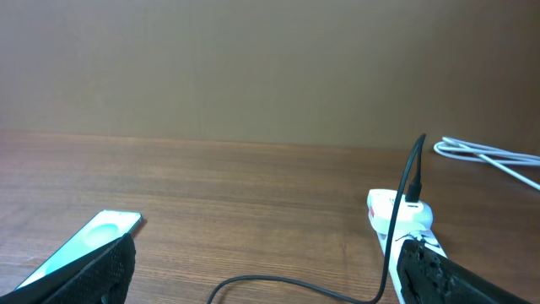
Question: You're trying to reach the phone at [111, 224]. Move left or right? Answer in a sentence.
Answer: To reach the phone at [111, 224], the hand has to go left.

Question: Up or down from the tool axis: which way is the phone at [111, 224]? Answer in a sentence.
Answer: In the gripper frame, the vertical direction toward the phone at [111, 224] is down.

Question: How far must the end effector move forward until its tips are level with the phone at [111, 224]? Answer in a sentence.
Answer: Counting only the direction the gripper points, the phone at [111, 224] is ahead of the jaw tips by 0.226 m.

